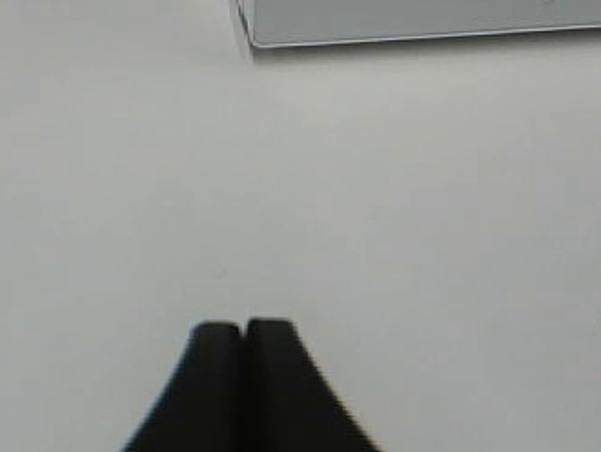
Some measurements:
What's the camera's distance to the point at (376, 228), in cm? about 45.3 cm
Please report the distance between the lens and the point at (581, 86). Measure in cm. about 52.7 cm
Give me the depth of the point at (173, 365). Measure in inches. about 15.7 in
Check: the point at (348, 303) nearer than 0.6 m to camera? yes
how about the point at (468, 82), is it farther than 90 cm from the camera no
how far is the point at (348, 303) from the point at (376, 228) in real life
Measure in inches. about 1.9 in
